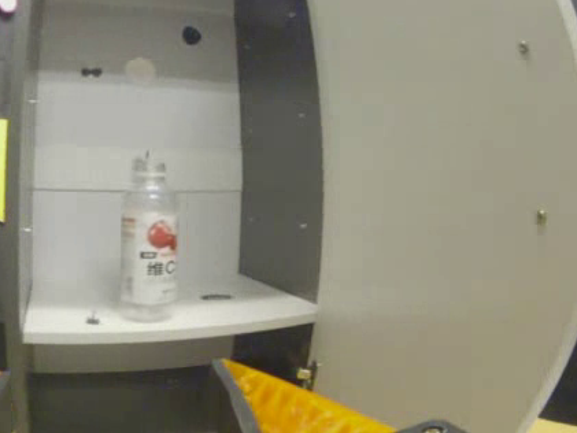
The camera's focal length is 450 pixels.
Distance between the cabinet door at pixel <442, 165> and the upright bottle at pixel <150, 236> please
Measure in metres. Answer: The direct distance between the cabinet door at pixel <442, 165> and the upright bottle at pixel <150, 236> works out to 0.312 m.
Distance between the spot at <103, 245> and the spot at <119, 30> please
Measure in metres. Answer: The direct distance between the spot at <103, 245> and the spot at <119, 30> works out to 0.435 m.
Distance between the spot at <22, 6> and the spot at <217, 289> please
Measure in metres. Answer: The direct distance between the spot at <22, 6> and the spot at <217, 289> works out to 0.524 m.
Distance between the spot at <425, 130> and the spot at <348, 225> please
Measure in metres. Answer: The direct distance between the spot at <425, 130> and the spot at <348, 225> works out to 0.157 m.
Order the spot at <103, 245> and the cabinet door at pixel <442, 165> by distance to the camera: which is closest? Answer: In this photo, of the spot at <103, 245> and the cabinet door at pixel <442, 165>, the one closer to the camera is the cabinet door at pixel <442, 165>.
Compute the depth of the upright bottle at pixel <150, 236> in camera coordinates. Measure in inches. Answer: The camera is separated from the upright bottle at pixel <150, 236> by 18.3 in.
